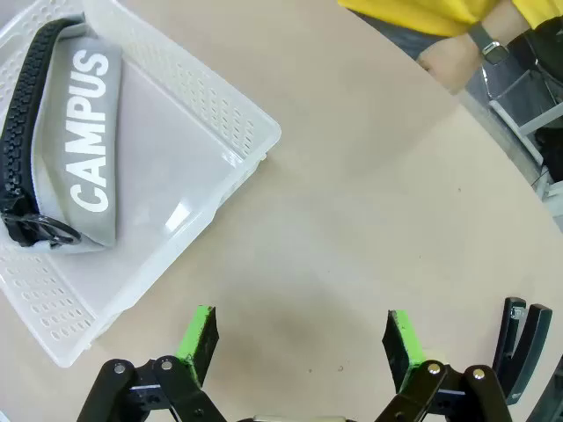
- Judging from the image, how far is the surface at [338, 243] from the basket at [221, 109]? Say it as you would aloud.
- Fifteen centimetres
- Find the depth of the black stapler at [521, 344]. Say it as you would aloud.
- Twenty-five centimetres
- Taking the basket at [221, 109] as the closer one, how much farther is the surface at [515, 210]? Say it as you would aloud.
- Seven centimetres
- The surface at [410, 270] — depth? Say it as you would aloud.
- Twenty-eight centimetres
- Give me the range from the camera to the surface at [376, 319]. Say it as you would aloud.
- Twenty-six centimetres
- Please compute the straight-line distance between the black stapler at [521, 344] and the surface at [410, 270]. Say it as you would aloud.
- Sixteen centimetres
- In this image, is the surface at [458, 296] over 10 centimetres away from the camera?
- Yes
